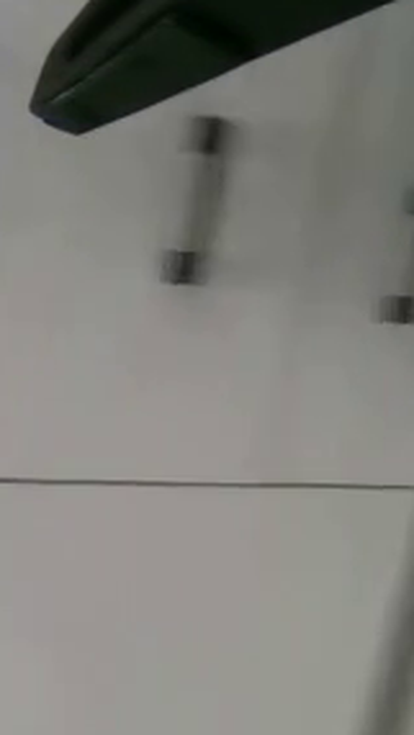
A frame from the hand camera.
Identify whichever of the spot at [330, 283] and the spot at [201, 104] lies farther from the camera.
The farther one is the spot at [330, 283].
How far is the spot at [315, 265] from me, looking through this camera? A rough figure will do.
Estimated at 64 cm.
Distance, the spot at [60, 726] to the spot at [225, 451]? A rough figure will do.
The distance is about 24 cm.
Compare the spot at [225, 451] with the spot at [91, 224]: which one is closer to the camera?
Should be the spot at [91, 224].
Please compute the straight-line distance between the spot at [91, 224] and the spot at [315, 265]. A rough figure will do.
I'd say 19 cm.
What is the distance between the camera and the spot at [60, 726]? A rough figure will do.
It's about 57 cm away.
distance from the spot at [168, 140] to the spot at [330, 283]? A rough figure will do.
Around 17 cm, point to point.
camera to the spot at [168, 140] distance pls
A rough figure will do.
About 56 cm from the camera.
